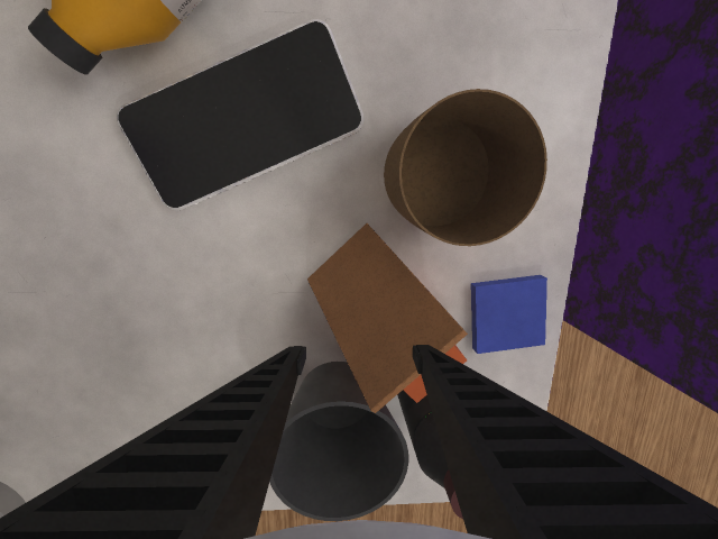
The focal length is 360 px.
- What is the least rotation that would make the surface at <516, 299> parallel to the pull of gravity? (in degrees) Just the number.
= 90
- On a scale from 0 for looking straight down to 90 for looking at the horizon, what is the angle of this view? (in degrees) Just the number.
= 15
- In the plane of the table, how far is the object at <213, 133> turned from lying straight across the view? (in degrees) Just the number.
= 23
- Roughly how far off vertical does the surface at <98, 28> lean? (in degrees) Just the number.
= 35
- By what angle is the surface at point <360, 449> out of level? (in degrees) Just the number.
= 79
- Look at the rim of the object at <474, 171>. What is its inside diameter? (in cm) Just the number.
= 8.0
